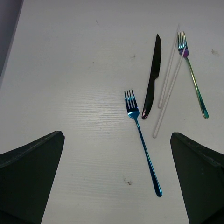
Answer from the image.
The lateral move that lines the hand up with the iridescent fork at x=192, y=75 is 16 cm right.
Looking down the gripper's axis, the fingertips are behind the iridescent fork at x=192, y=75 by 25 cm.
